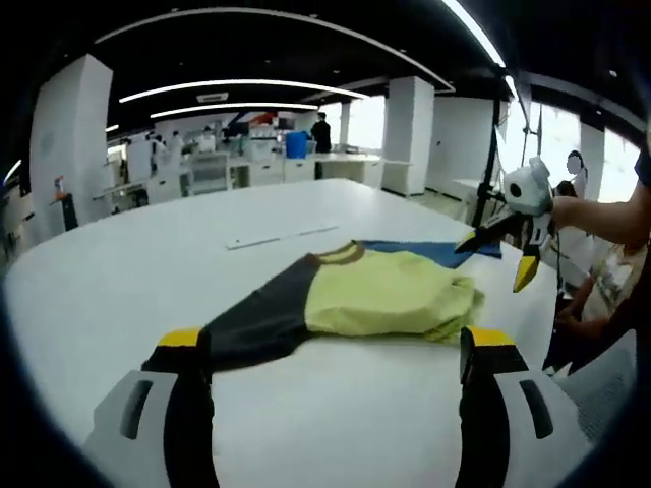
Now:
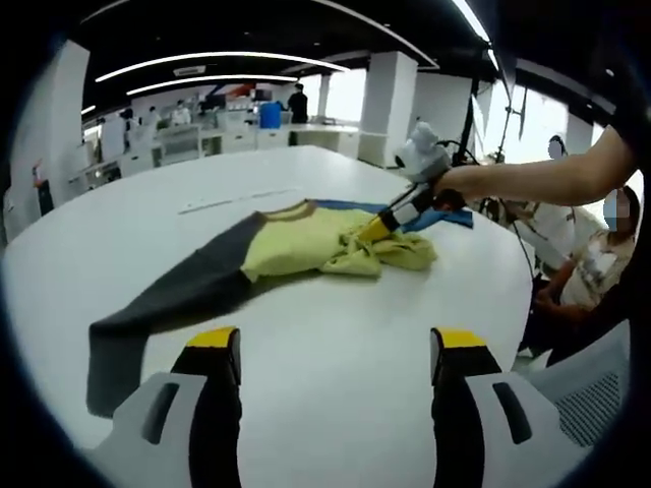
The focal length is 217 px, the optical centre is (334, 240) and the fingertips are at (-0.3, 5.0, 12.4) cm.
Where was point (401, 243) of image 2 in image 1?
[445, 283]
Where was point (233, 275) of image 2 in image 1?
[294, 319]
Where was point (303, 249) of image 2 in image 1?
[360, 295]
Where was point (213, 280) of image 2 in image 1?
[274, 323]
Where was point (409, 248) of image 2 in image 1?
[452, 287]
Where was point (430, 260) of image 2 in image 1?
[470, 297]
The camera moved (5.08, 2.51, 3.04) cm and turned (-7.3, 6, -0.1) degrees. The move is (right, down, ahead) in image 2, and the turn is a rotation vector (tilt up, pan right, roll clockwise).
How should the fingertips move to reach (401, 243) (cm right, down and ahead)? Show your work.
Match in image 1: (445, 283)
Lens distortion: too large to triangulate
Depth by eye ≈ 31.1 cm
Right of the camera ≈ 9.9 cm
Down from the camera ≈ 0.5 cm
Offset = (right, down, depth) − fingertips = (9.9, 0.5, 31.1) − (-0.3, 5.0, 12.4) = (10.2, -4.5, 18.7) cm
Would closing now pinch that exact spot? no
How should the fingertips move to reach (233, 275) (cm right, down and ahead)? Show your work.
Match in image 1: (294, 319)
Lens distortion: too large to triangulate
Depth by eye ≈ 23.2 cm
Right of the camera ≈ -11.8 cm
Down from the camera ≈ 4.1 cm
Offset = (right, down, depth) − fingertips = (-11.8, 4.1, 23.2) − (-0.3, 5.0, 12.4) = (-11.5, -0.9, 10.8) cm
Would closing now pinch that exact spot? no
